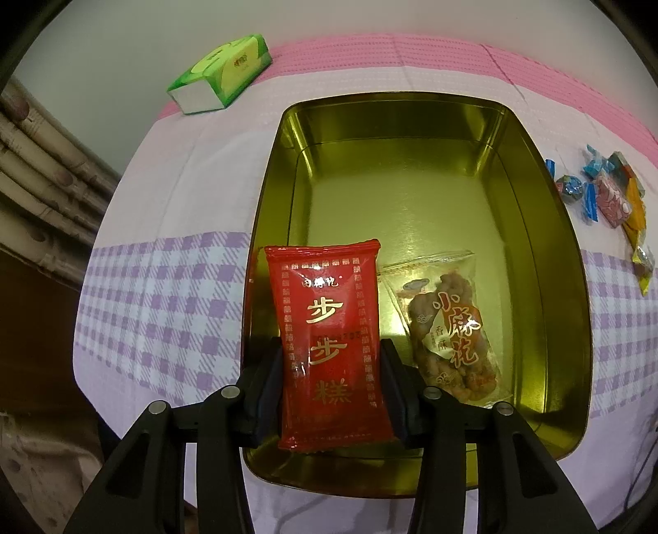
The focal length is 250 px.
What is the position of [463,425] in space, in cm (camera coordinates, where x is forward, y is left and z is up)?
(5.8, -3.9, -4.4)

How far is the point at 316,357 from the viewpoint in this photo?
112 millimetres

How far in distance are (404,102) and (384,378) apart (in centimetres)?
18.0

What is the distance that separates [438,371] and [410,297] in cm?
4.4

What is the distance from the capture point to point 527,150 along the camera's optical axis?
0.388ft

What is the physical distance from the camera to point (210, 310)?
0.550 ft

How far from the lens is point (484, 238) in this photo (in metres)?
0.15

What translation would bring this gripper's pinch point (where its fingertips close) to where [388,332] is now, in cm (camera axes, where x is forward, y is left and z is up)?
(1.2, -3.4, 0.3)

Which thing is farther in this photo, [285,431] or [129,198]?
[129,198]

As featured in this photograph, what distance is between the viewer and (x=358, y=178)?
0.18 metres

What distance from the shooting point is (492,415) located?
0.06m

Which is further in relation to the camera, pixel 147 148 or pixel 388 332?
pixel 147 148

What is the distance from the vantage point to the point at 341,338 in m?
0.11

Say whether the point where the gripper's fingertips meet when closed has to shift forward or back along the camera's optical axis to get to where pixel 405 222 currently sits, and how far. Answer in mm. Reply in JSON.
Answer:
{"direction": "forward", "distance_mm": 31}

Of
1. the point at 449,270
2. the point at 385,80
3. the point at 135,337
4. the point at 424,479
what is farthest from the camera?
the point at 385,80

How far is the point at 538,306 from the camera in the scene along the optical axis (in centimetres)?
12.7

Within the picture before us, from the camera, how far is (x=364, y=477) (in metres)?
0.10

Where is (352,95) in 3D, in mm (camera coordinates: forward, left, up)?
(146, -16, 130)

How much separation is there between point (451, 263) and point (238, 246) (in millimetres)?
148

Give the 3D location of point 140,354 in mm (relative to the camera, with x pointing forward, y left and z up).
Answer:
(174, 172, -69)

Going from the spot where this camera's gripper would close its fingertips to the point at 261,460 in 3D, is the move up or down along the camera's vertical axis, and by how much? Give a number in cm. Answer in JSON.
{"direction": "down", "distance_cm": 5.4}

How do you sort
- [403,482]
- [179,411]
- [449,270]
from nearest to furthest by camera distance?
[179,411]
[403,482]
[449,270]

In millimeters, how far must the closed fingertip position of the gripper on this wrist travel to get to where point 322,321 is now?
21

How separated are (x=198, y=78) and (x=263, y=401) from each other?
13.77 inches

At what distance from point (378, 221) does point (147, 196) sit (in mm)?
269

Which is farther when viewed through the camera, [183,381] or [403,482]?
[183,381]

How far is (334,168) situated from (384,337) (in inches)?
5.15
